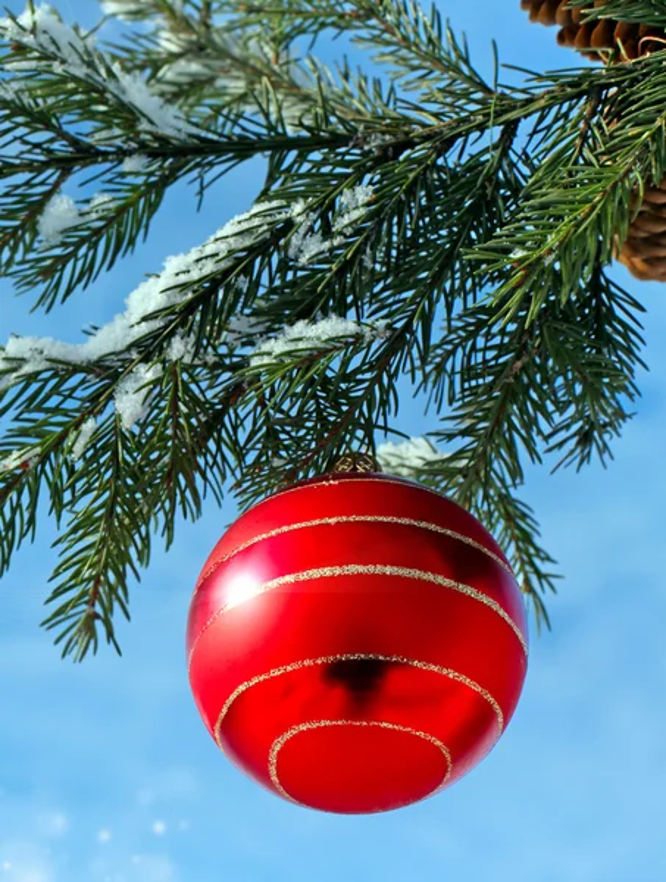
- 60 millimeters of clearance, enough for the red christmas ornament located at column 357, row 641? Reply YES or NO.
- NO
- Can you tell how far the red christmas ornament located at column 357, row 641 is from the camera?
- ~39.7 centimeters
